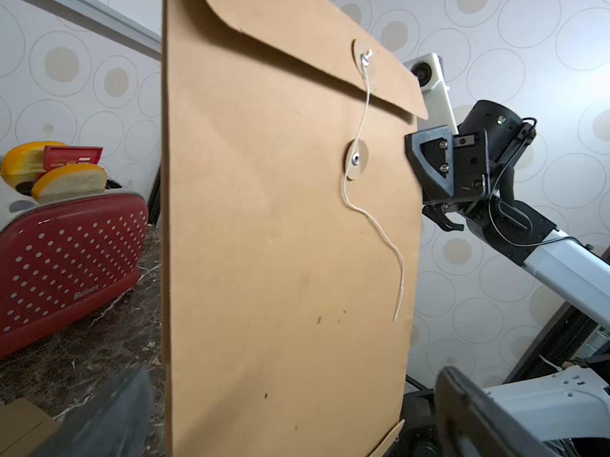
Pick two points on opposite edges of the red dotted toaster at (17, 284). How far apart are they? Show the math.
Physical span ~ 19.4 cm
Opposite edges: (14, 351), (22, 188)
Span in the image = sqrt((22 - 14)**2 + (351 - 188)**2) = 163 px
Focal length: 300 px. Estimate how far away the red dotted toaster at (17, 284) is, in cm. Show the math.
Distance from the camera = focal length * physical span / span in the image = 300 * 19.4 / 163 = 35.7 cm
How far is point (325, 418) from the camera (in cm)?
18.0
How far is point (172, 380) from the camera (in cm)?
9.9
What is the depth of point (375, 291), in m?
0.22
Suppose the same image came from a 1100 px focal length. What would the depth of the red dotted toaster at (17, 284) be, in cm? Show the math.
Distance from the camera = focal length * physical span / span in the image = 1100 * 19.4 / 163 = 130.9 cm
